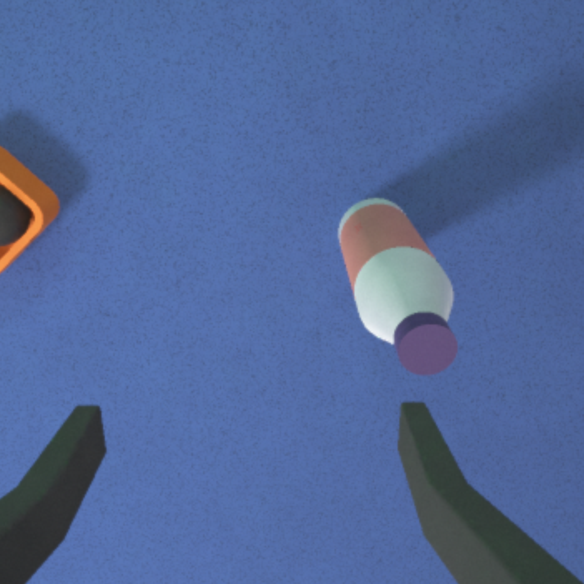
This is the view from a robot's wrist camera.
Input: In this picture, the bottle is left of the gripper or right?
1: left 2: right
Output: 2
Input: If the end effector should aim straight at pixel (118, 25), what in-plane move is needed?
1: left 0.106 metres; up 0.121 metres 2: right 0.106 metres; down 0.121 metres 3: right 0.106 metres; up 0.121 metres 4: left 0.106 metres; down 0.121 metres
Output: 1
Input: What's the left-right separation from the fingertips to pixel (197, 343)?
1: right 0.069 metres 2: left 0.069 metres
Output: 2
